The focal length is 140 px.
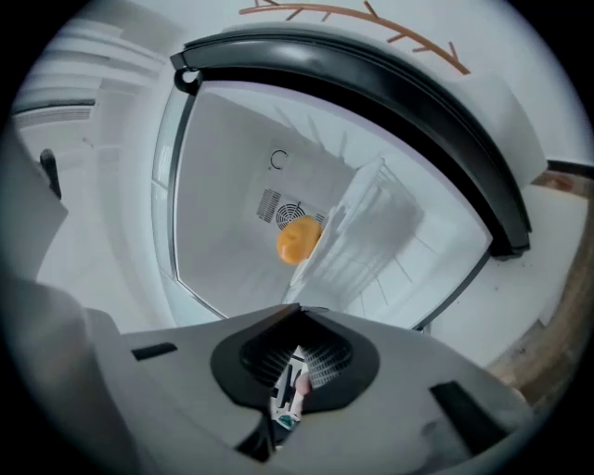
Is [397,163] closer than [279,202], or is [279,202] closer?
[397,163]

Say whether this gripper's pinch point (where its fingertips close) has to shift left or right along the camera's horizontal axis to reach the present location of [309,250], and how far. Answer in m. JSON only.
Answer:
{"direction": "right", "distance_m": 0.026}

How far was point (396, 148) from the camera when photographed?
0.318 feet

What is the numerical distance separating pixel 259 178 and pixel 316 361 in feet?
1.213

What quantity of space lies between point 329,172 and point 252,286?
33.9cm

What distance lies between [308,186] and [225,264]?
0.971 ft

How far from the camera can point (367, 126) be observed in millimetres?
96

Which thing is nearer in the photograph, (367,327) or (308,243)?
(367,327)

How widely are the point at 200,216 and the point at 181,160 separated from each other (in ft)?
0.395

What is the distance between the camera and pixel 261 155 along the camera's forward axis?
315mm

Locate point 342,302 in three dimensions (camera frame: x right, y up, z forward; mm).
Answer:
(124, -193, 360)

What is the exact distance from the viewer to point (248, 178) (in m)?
0.336

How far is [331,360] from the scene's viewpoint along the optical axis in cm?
6.2

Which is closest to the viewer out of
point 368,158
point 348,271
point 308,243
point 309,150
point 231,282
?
point 368,158

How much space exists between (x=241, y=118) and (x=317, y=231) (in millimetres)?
231

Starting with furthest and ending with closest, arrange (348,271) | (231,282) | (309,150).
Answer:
1. (348,271)
2. (231,282)
3. (309,150)

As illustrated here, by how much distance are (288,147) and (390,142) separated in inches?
10.11

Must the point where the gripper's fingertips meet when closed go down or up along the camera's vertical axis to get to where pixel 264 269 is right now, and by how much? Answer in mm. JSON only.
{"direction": "down", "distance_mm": 53}

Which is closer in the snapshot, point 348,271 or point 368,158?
point 368,158

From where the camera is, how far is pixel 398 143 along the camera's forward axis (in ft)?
0.309

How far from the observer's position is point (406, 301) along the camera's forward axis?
0.186 m

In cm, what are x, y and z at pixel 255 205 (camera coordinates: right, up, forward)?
(-11.6, 7.9, 37.0)

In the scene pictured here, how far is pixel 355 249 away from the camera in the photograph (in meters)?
0.356

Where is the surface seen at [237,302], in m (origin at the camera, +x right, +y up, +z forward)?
(-0.138, -0.157, 0.285)

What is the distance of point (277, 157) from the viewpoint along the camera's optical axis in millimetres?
312

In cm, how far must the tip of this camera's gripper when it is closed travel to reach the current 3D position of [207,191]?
24.2

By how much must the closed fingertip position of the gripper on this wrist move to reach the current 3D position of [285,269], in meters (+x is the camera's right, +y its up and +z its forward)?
(-0.032, -0.057, 0.322)
